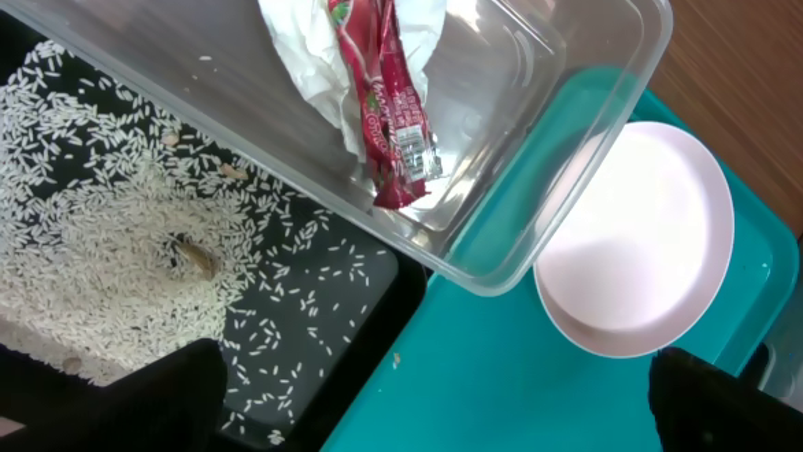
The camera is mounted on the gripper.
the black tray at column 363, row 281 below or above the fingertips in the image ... above
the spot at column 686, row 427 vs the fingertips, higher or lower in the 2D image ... lower
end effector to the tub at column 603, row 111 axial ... 166 mm
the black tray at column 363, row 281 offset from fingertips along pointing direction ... 183 mm
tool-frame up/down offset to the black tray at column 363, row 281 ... down 110 mm
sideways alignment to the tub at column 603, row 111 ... right 88 mm
